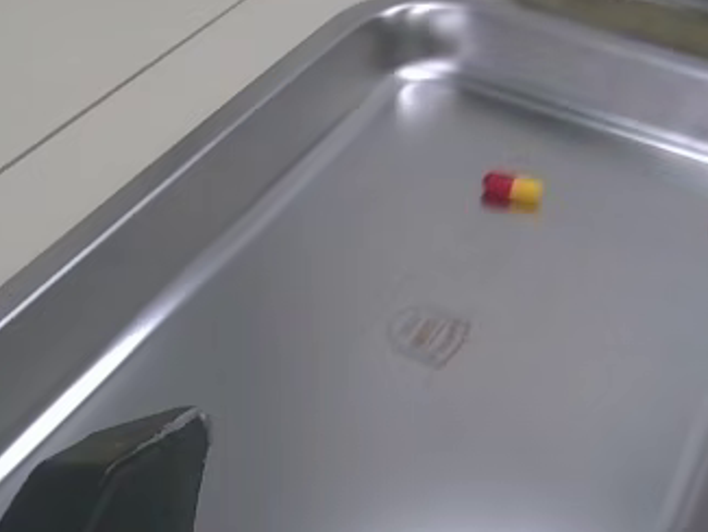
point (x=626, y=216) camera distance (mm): 289
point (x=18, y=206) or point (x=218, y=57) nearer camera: point (x=18, y=206)
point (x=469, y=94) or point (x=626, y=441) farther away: point (x=469, y=94)
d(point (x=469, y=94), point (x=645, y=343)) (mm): 135
